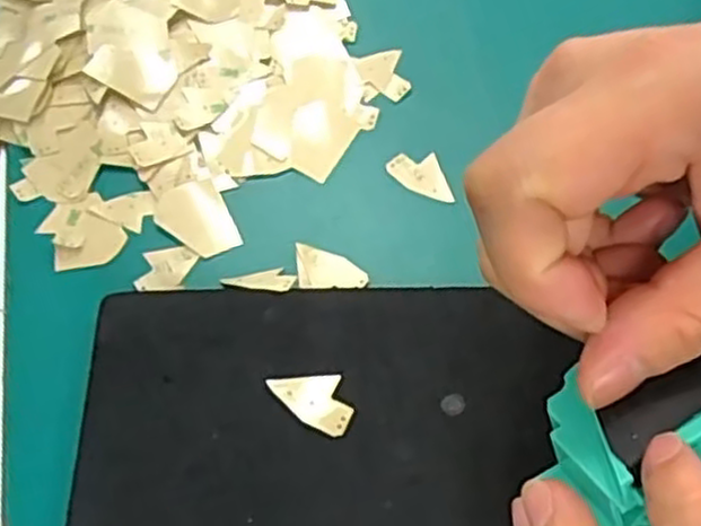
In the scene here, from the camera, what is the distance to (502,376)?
245mm

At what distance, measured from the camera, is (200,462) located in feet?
0.782

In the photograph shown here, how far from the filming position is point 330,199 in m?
0.290

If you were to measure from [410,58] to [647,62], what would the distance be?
0.177 m

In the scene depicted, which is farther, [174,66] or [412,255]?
[174,66]

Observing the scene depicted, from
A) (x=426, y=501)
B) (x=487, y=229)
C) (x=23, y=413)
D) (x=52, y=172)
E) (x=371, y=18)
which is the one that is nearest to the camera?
(x=487, y=229)

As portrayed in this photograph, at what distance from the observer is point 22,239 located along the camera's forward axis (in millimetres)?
286

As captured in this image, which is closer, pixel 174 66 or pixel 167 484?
pixel 167 484

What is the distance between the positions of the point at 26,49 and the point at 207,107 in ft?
0.240

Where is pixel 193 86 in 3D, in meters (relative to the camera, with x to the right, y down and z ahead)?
(-0.058, -0.065, 0.307)

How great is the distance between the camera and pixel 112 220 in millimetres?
288

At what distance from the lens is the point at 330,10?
327 mm

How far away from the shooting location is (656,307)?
161 mm

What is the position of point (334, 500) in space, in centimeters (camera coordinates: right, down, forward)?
(-0.4, 6.8, 23.1)

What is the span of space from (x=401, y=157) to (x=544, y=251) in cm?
15.4

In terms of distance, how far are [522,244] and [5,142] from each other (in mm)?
222

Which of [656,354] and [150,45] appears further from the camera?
[150,45]

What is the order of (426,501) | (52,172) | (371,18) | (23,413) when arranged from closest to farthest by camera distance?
(426,501)
(23,413)
(52,172)
(371,18)

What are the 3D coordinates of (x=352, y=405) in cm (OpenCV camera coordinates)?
(0.1, 4.3, 24.4)

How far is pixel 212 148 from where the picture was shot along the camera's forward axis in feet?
0.982

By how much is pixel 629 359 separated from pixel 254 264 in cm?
14.8

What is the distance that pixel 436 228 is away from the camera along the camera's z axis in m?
0.279

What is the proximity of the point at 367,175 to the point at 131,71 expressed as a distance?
0.096 meters
